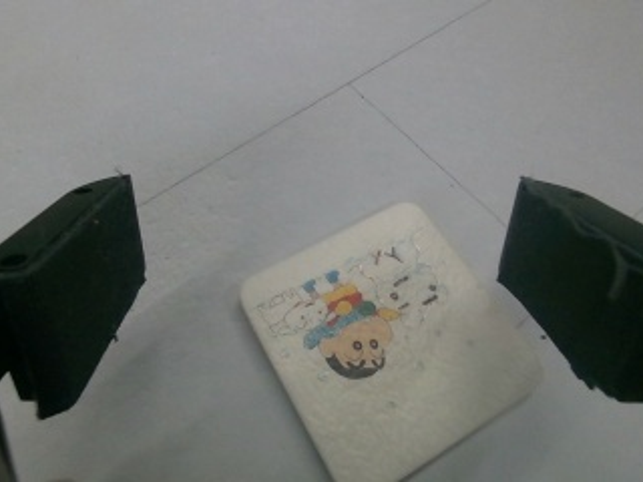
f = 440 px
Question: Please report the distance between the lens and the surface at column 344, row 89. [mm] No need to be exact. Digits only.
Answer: 154

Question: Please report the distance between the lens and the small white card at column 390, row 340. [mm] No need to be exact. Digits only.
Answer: 111

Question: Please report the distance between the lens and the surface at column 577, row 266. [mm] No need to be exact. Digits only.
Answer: 77

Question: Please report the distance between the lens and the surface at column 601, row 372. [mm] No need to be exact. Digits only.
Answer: 73

